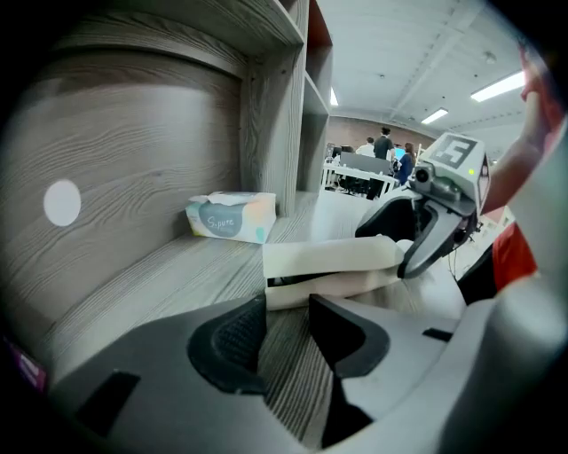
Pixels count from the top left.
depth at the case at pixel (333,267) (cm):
11.1
